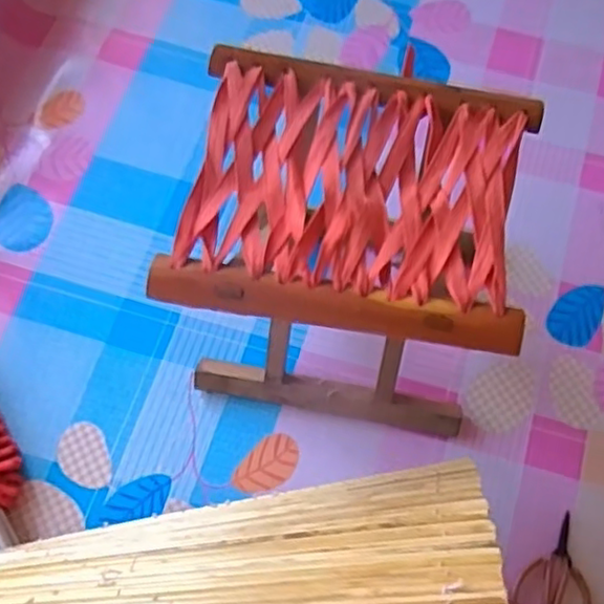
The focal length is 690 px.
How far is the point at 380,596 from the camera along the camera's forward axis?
34.6cm

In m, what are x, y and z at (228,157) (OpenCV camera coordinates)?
(-0.060, -0.117, 0.572)

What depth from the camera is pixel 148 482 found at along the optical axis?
2.317ft

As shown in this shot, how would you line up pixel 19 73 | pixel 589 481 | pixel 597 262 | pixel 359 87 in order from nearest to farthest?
pixel 359 87, pixel 589 481, pixel 597 262, pixel 19 73

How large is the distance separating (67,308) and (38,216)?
0.118 metres

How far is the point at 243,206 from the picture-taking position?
0.555 meters

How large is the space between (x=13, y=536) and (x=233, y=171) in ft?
1.381

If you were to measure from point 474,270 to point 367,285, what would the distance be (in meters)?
0.083

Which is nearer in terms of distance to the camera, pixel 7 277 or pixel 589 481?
pixel 589 481

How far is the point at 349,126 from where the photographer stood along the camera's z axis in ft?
1.886

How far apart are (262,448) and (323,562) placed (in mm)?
314

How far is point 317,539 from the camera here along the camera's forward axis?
1.486ft

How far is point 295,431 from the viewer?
724 millimetres

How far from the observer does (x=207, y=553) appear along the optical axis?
1.507 ft

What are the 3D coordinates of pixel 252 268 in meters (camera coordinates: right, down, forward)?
(-0.037, -0.024, 0.526)

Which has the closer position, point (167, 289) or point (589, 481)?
point (167, 289)

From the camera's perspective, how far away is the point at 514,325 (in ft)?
1.645

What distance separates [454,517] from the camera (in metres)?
0.456

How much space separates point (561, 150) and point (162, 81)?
51.3cm

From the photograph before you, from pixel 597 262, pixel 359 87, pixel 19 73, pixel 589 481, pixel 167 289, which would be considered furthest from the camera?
pixel 19 73

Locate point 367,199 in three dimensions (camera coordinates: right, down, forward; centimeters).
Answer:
(5.2, -8.0, 54.7)

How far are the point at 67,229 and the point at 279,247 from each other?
38.4cm
